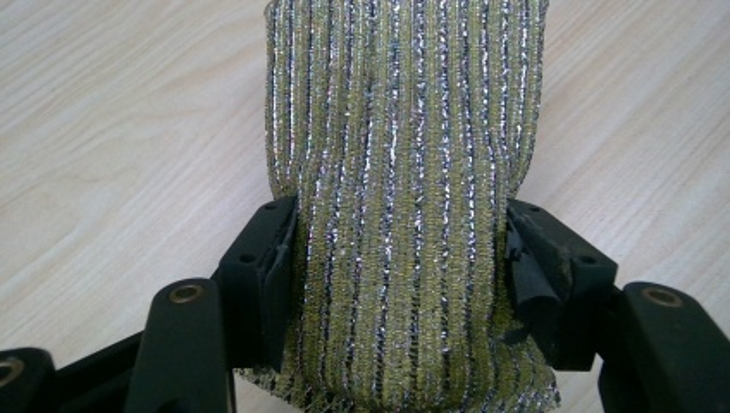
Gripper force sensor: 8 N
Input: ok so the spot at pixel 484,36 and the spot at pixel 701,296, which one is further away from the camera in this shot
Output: That's the spot at pixel 701,296.
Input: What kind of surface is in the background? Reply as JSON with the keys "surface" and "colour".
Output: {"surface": "wood-grain surface", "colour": "pale beige"}
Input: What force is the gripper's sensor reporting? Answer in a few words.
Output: 8 N
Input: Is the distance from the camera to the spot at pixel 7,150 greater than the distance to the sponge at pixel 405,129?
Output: Yes
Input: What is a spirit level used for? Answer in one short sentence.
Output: It is used to check whether a surface is perfectly horizontal or vertical.
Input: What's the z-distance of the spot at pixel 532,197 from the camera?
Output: Around 6 inches.
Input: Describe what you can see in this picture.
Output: Two black gripper fingers hold a soft item from its left and right sides. The item is covered in olive-yellow fabric with shiny silvery stripes running along it. Behind it is a pale surface with a wood grain.
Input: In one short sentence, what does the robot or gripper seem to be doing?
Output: It seems to be grasping a scouring sponge between its two fingers.
